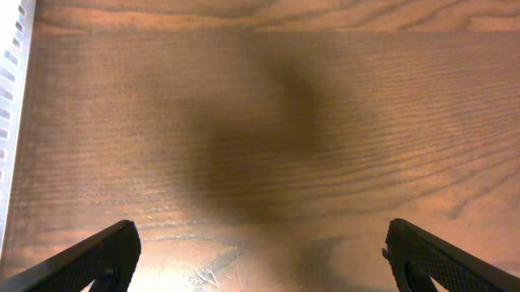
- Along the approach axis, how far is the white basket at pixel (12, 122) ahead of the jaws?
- 10.5 cm
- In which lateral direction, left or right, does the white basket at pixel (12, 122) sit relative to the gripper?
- left
